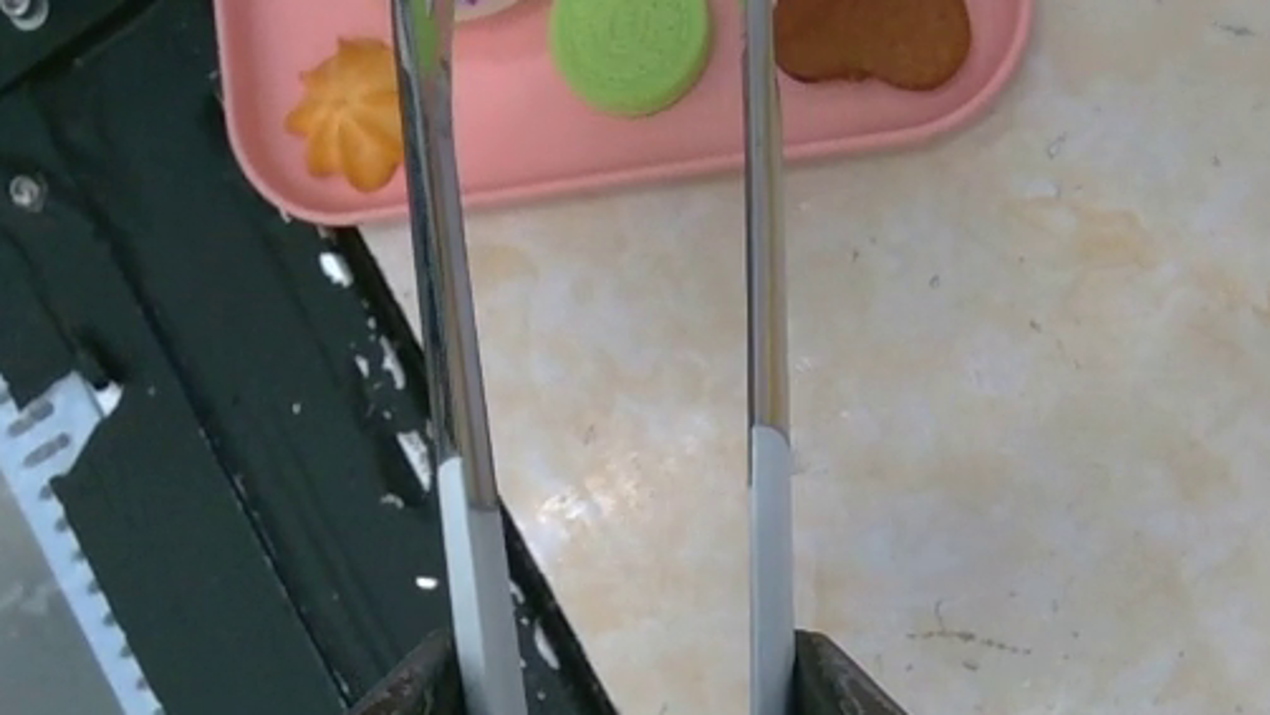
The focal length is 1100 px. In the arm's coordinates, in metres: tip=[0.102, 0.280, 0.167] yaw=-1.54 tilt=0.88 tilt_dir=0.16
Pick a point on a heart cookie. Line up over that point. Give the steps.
Heart cookie: pixel (869, 16)
Where the gripper would land: (731, 580)
Error right in the picture ≈ 0.036 m
Error up in the picture ≈ 0.147 m
Picture right, in the arm's axes = (cos(yaw), sin(yaw)) = (cos(-1.54), sin(-1.54)) = (0.031, -1.000)
Picture up, in the arm's axes = (-sin(yaw), cos(yaw)) = (1.000, 0.031)
Move = error right * picture right + error up * picture up = 0.036 * (0.031, -1.000) + 0.147 * (1.000, 0.031) = (0.148, -0.031) m
Target = tip + move = (0.102, 0.280) + (0.148, -0.031) = (0.250, 0.249) m
Distance to move = sqrt(0.148^2 + (-0.031)^2) = 0.151 m
Lined up before moving (within 0.02 m)? 0.151 >= 0.02, so no
